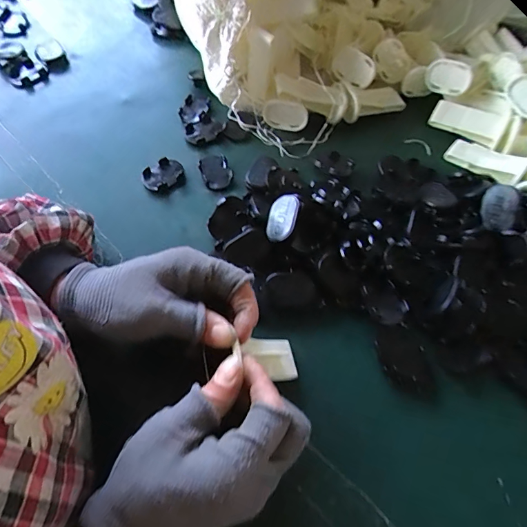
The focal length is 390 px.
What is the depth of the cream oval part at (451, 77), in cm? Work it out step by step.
Endpoints: (424, 77), (472, 77)
Actual size ≈ 5.6 cm
Size in the image = 472 - 424 = 48 px
Depth = focal length × actual size / size in the image = 390 × 5.6 / 48 = 45.5 cm
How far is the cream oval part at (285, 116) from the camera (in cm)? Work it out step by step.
Endpoints: (262, 112), (308, 119)
Actual size ≈ 5.1 cm
Size in the image = √((308 - 262)² + (119 - 112)²) = 47 px
Depth = focal length × actual size / size in the image = 390 × 5.1 / 47 = 42.3 cm
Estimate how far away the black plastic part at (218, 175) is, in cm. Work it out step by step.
Endpoints: (216, 154), (216, 191)
Actual size ≈ 3.8 cm
Size in the image = 191 - 154 = 37 px
Depth = focal length × actual size / size in the image = 390 × 3.8 / 37 = 40.1 cm
